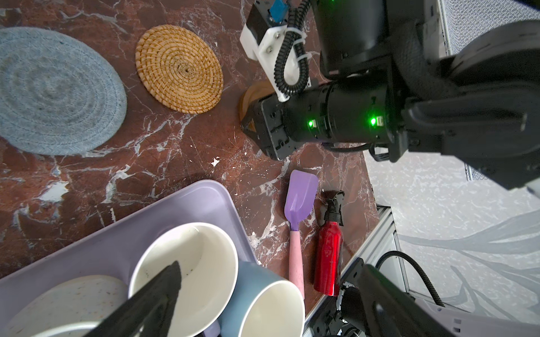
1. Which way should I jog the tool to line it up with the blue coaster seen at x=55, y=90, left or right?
For the blue coaster seen at x=55, y=90, it's left.
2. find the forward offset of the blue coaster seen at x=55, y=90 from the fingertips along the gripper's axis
Approx. 130 mm.
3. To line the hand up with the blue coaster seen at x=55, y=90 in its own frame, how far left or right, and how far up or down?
Shift 197 mm left and 69 mm up.
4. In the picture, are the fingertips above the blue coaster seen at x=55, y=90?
No.
